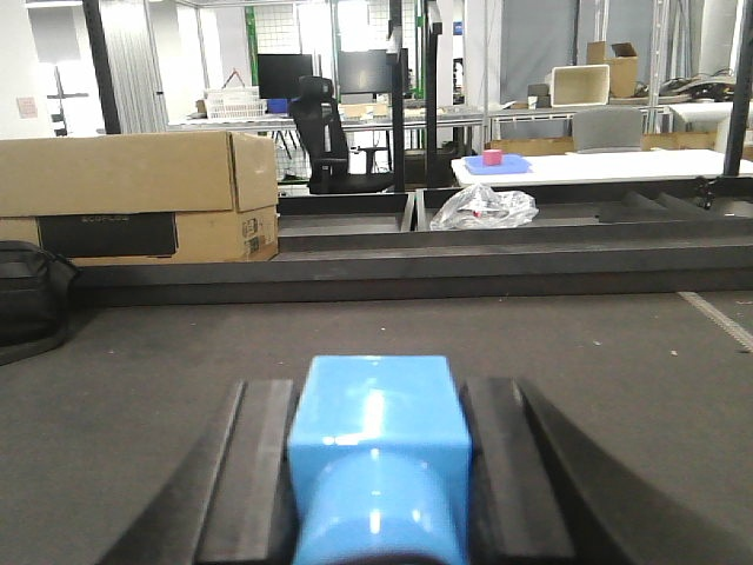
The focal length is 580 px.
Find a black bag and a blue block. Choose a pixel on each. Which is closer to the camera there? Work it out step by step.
Black bag: at (38, 277), depth ~ 87.4 cm
Blue block: at (380, 438), depth ~ 8.9 cm
Compare the depths: 8.9 < 87.4
Closer to the camera: blue block
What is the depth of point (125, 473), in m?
0.587
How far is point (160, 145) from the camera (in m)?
0.934
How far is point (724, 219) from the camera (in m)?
1.159
